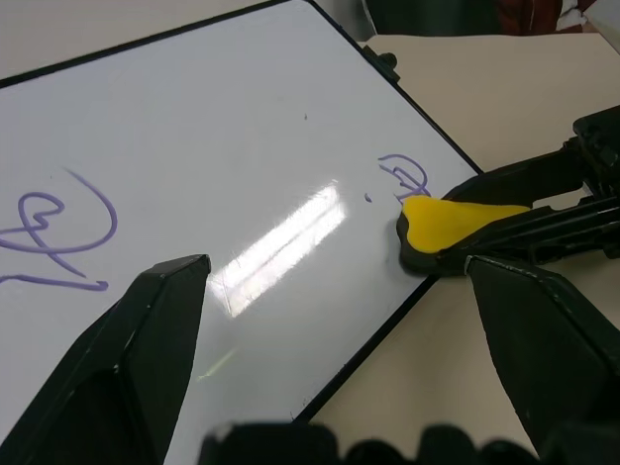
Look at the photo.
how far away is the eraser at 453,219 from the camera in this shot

Close to 19.4 centimeters.

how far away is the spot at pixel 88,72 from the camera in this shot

Close to 19.5 centimeters.

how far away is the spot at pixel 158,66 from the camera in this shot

Close to 21.1 centimeters.

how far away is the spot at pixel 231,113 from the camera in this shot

Close to 21.4 centimeters.

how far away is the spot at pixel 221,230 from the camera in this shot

Close to 18.1 centimeters.

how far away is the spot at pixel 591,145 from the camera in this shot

Close to 16.2 centimeters.

